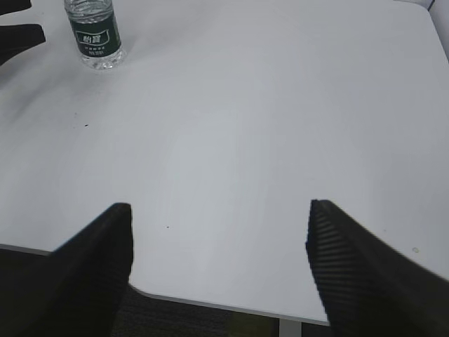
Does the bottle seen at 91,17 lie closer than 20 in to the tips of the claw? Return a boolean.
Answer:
True
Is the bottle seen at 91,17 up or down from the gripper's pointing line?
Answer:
Up
